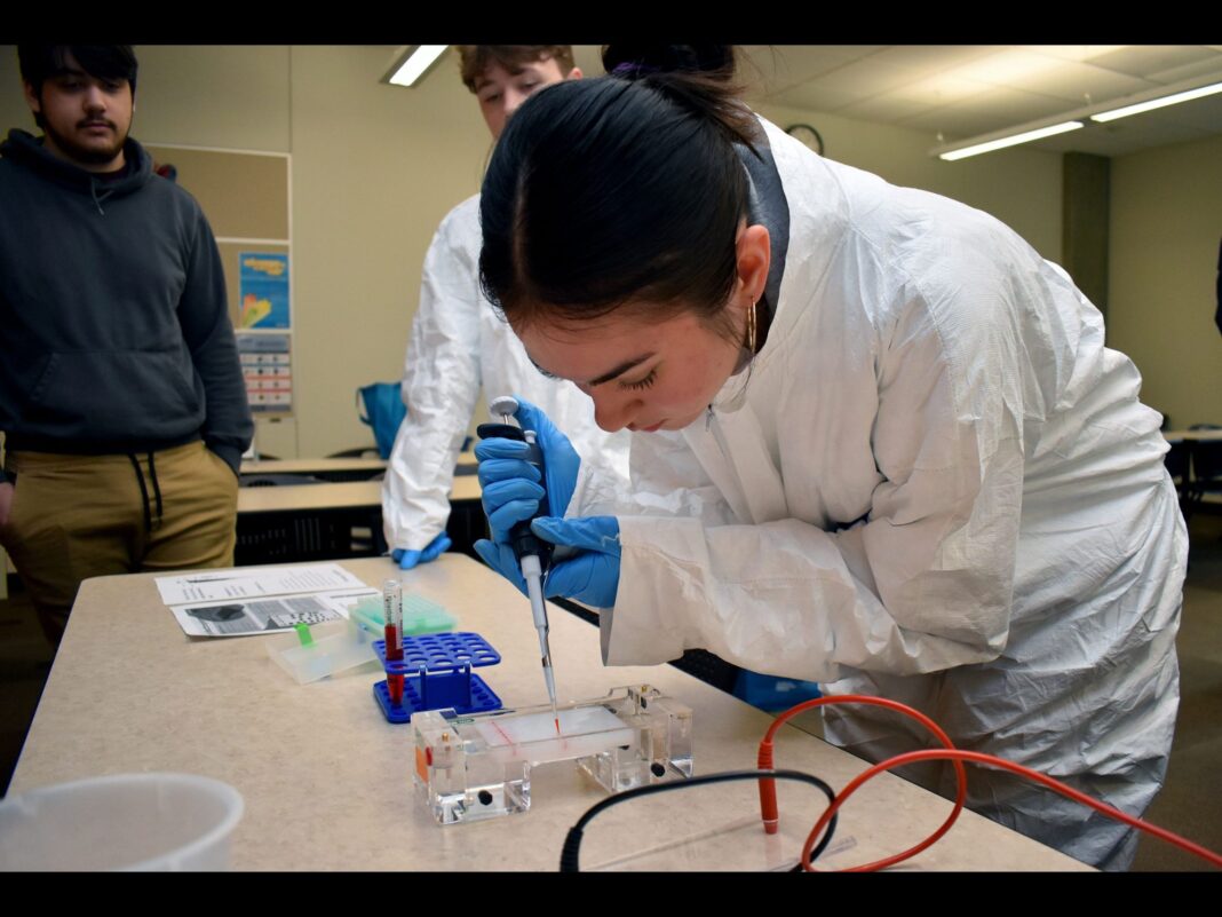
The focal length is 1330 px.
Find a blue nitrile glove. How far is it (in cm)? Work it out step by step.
Pixel: (522, 475)
Endpoints: (481, 555), (553, 424)
Apparent span = sqrt((553 - 481)^2 + (555 - 424)^2) = 149 px
Physical span: about 11.6 cm
Distance from the camera = focal length * physical span / apparent span = 1330 * 11.6 / 149 = 103.5 cm
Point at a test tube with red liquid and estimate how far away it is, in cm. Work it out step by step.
Pixel: (394, 635)
Endpoints: (393, 579), (396, 705)
Apparent span = sqrt((396 - 393)^2 + (705 - 579)^2) = 126 px
Physical span: about 10.2 cm
Distance from the camera = focal length * physical span / apparent span = 1330 * 10.2 / 126 = 107.7 cm
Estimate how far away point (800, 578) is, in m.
0.917
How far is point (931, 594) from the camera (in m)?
0.907
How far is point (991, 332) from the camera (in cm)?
88.2
